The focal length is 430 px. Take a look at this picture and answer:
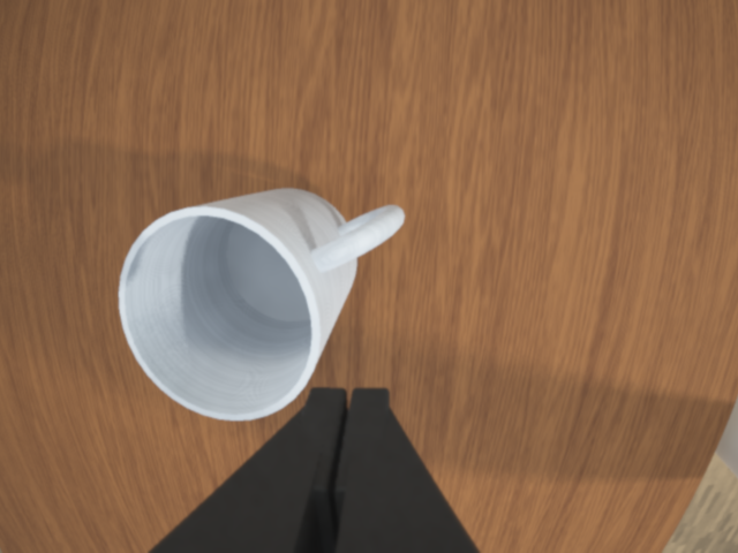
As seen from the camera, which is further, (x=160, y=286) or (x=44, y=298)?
(x=44, y=298)

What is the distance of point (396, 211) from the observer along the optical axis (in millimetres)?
180

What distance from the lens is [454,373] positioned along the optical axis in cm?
27.6

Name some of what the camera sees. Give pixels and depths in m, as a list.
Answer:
- mug [242,296]: 0.271 m

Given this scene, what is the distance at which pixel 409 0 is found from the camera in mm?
219

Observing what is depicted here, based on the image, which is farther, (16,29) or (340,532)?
(16,29)

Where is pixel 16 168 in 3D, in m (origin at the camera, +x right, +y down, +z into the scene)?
(-0.298, -0.089, 0.268)

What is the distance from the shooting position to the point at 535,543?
314 millimetres

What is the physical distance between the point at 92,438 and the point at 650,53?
0.548m

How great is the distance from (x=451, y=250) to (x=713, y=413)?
0.276 meters

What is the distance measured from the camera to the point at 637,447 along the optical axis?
0.281 metres

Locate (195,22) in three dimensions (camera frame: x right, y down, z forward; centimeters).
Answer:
(-11.7, -16.5, 23.2)

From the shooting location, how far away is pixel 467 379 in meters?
0.276

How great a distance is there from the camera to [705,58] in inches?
8.00

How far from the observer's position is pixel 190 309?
21.3 centimetres

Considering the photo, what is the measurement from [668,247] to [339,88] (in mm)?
239

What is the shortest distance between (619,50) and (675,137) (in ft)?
0.226

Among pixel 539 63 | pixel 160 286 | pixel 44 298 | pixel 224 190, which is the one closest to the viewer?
pixel 160 286
